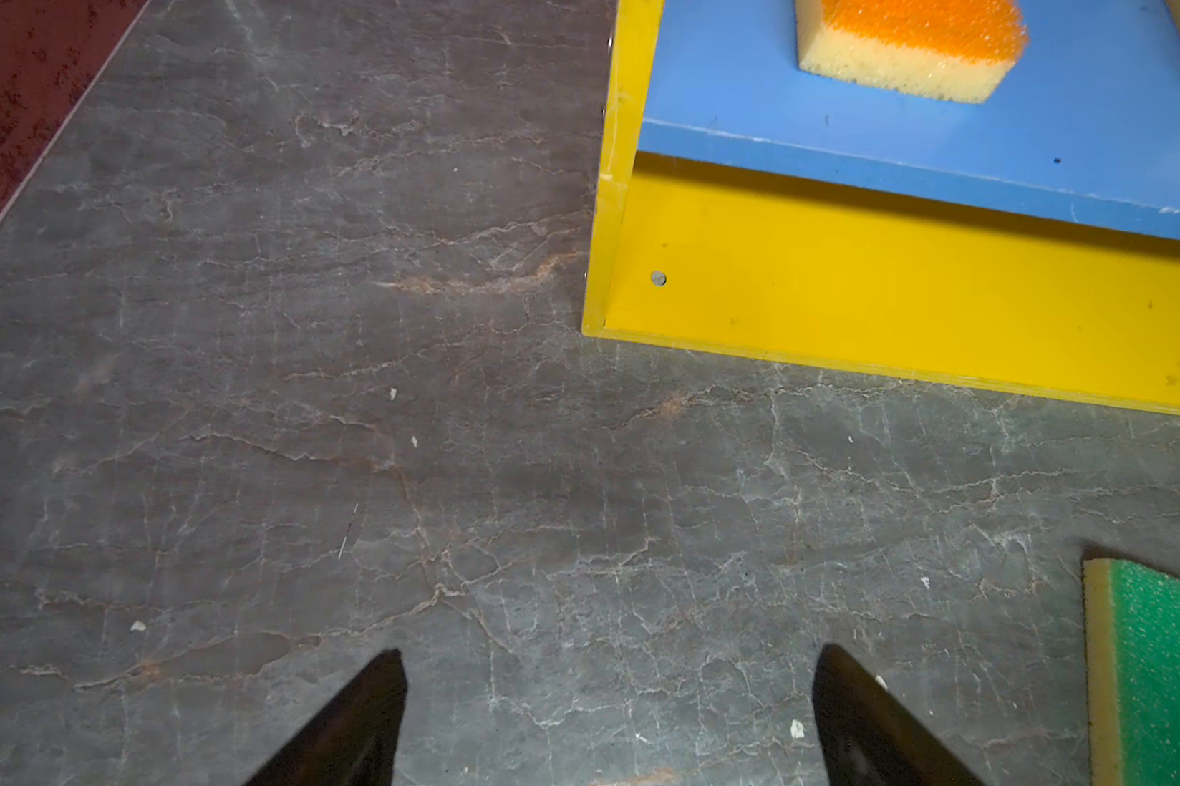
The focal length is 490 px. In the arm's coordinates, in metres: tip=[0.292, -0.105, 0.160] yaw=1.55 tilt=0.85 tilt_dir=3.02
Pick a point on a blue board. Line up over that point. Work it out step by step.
Blue board: pixel (1094, 142)
Going straight down, the gripper lands at: (569, 637)
Gap right in the picture ≈ 0.184 m
Gap up in the picture ≈ 0.160 m
Picture right, in the arm's axes = (cos(yaw), sin(yaw)) = (cos(1.55), sin(1.55)) = (0.021, 1.000)
Picture up, in the arm's axes = (-sin(yaw), cos(yaw)) = (-1.000, 0.021)
Move = gap right × picture right + gap up × picture up = 0.184 × (0.021, 1.000) + 0.160 × (-1.000, 0.021) = (-0.156, 0.187) m
Goal = tip + move = (0.292, -0.105) + (-0.156, 0.187) = (0.136, 0.082) m
Distance to move = √((-0.156)² + 0.187²) = 0.244 m
Already lined up (within 0.02 m)? 0.244 ≥ 0.02, so no
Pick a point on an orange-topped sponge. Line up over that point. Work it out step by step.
Orange-topped sponge: pixel (926, 34)
Going straight down, the gripper lands at: (569, 637)
Gap right in the picture ≈ 0.106 m
Gap up in the picture ≈ 0.175 m
Picture right, in the arm's axes = (cos(yaw), sin(yaw)) = (cos(1.55), sin(1.55)) = (0.021, 1.000)
Picture up, in the arm's axes = (-sin(yaw), cos(yaw)) = (-1.000, 0.021)
Move = gap right × picture right + gap up × picture up = 0.106 × (0.021, 1.000) + 0.175 × (-1.000, 0.021) = (-0.173, 0.110) m
Goal = tip + move = (0.292, -0.105) + (-0.173, 0.110) = (0.119, 0.005) m
Distance to move = √((-0.173)² + 0.110²) = 0.205 m
Already lined up (within 0.02 m)? 0.205 ≥ 0.02, so no
